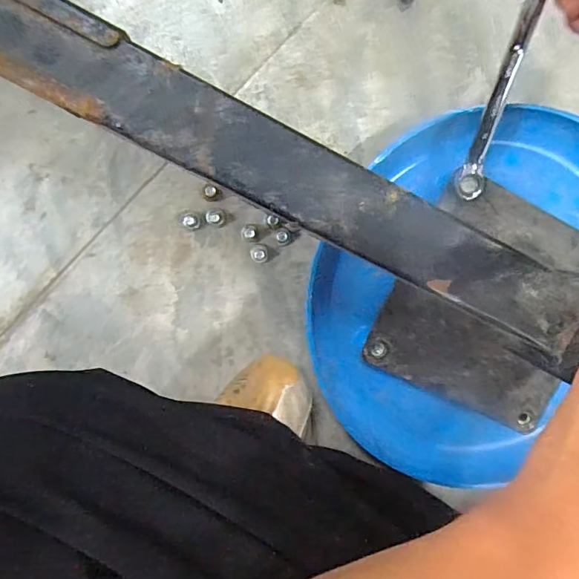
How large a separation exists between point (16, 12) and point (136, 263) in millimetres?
183

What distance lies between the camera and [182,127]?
21.4 centimetres

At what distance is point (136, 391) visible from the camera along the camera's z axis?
22.3 cm

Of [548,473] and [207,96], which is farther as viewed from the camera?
[207,96]

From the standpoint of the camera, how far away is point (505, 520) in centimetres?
16.7

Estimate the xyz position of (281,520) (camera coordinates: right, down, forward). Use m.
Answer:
(-0.004, 0.114, 0.226)

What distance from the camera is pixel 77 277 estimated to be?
1.154 ft

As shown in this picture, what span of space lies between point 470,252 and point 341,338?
153 mm

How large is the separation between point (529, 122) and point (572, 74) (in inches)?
2.56

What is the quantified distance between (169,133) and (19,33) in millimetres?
77

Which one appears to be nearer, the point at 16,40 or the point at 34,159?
the point at 16,40

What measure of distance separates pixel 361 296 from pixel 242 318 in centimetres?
9.8

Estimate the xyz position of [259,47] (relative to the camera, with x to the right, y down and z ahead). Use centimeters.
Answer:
(-2.2, -18.0, 34.1)

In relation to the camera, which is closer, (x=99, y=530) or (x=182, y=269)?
(x=99, y=530)

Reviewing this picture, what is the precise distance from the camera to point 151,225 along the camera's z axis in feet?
1.16

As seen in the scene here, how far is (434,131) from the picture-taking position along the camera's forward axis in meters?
0.34

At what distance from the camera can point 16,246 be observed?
0.35 metres

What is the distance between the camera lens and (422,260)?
0.767 feet

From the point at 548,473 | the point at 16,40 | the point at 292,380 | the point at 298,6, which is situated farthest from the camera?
the point at 298,6

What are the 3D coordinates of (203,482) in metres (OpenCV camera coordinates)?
(-0.039, 0.089, 0.211)

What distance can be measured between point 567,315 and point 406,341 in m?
0.13

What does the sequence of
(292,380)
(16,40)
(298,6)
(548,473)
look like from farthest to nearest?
1. (298,6)
2. (292,380)
3. (16,40)
4. (548,473)

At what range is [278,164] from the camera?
220 mm
